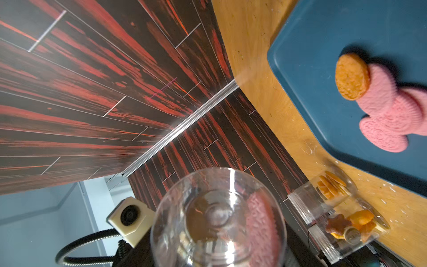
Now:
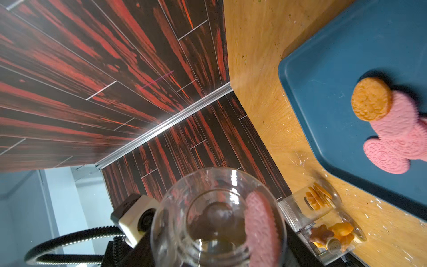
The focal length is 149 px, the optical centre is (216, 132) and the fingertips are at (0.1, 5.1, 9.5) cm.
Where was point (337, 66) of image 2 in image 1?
[317, 47]
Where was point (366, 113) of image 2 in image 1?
[349, 92]
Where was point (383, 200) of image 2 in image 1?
[393, 182]
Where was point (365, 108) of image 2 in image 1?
[348, 87]
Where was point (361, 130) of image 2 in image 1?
[354, 109]
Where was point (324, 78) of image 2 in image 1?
[309, 61]
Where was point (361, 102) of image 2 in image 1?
[344, 81]
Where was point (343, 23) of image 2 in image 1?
[310, 4]
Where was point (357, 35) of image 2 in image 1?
[325, 13]
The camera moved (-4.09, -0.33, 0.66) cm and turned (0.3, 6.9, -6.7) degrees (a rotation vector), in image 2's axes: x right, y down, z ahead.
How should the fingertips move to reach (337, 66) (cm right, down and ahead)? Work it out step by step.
Match in image 1: (317, 47)
Lens distortion: small
Without the rotation = (317, 47) rotated by (-0.3, -6.9, 6.7) degrees = (301, 65)
Parallax in x = 301 − 337 = -36 px
Pixels from centre = 301 − 216 = 85 px
Depth = (focal length × move right − pixels from centre × move ahead) / parallax = (149 × (-4.09) − 85 × 0.66) / (-36) = (-609.41 − 56.1) / (-36) = -665.51 / (-36) = 18.5 cm
Right of the camera ≈ 15.1 cm
Down from the camera ≈ -7.6 cm
Offset = (right, down, depth) − fingertips = (15.1, -7.6, 18.5) − (0.1, 5.1, 9.5) = (15.0, -12.7, 9.0) cm
Between the fingers? no
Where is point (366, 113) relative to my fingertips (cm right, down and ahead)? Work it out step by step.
Match in image 1: (349, 92)
Lens distortion: small
Without the rotation = (349, 92) rotated by (-0.3, -6.9, 6.7) degrees = (323, 110)
Parallax in x = 323 − 366 = -43 px
Pixels from centre = 323 − 216 = 107 px
Depth = (focal length × move right − pixels from centre × move ahead) / parallax = (149 × (-4.09) − 107 × 0.66) / (-43) = (-609.41 − 70.62) / (-43) = -680.03 / (-43) = 15.8 cm
Right of the camera = (x − centre x) × depth / focal length = (366 − 216) × 15.8 / 149 = 15.9 cm
Down from the camera = (y − centre y) × depth / focal length = (113 − 132) × 15.8 / 149 = -2.0 cm
Offset = (right, down, depth) − fingertips = (15.9, -2.0, 15.8) − (0.1, 5.1, 9.5) = (15.8, -7.1, 6.3) cm
Between the fingers? no
